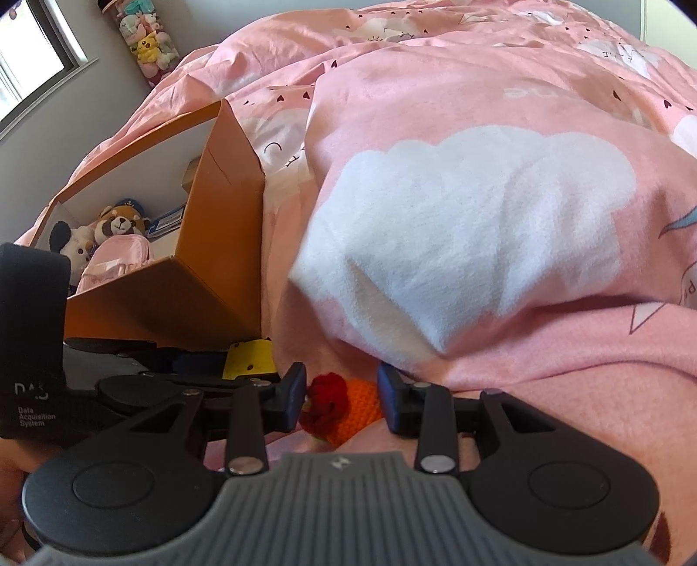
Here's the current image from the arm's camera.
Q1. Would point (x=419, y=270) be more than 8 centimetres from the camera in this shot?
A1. yes

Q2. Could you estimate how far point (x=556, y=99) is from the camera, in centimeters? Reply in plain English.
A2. Approximately 11.5 centimetres.

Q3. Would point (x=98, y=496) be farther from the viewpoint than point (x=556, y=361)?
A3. no

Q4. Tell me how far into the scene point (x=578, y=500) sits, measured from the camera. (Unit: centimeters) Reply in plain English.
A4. Somewhere near 3.9 centimetres.

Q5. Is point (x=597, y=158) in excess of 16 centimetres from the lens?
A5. no

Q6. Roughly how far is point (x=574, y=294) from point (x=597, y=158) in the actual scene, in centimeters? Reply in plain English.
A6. About 5.1 centimetres.

